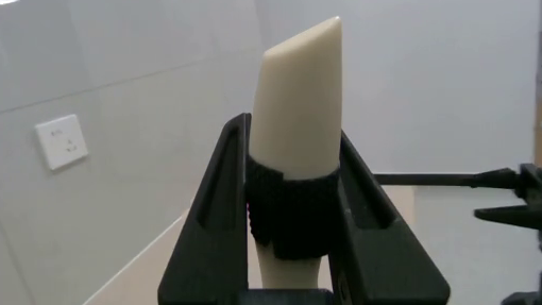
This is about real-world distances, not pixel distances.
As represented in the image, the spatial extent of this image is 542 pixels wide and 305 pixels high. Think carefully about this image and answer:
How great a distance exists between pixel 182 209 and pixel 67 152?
38.5 centimetres

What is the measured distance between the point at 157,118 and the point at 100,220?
0.982 ft

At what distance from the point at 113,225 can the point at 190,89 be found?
463mm

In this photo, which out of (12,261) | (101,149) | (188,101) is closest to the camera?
(12,261)

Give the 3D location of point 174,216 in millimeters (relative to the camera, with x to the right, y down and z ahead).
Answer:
(-261, 172, 938)

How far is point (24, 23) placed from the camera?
0.580m

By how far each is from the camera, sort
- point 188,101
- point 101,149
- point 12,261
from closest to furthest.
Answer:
point 12,261 < point 101,149 < point 188,101

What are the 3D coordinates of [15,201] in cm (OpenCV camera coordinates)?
(-42.5, 8.1, 55.7)

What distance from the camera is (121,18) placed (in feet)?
2.582

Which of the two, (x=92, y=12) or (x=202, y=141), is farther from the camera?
(x=202, y=141)

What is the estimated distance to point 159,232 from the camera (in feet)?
2.896

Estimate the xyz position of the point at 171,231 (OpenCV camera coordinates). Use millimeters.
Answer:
(-267, 210, 926)

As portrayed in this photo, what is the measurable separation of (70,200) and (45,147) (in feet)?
0.371

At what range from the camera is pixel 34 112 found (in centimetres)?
59.2

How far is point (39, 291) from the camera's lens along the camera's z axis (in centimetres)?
58.8

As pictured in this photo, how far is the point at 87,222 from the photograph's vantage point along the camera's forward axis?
0.685 m

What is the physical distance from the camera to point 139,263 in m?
0.806

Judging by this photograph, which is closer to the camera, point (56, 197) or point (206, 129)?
point (56, 197)

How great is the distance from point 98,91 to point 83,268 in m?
0.361

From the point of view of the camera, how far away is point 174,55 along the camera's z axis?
3.161 feet

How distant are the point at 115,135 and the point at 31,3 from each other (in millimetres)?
294

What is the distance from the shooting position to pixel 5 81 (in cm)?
54.9
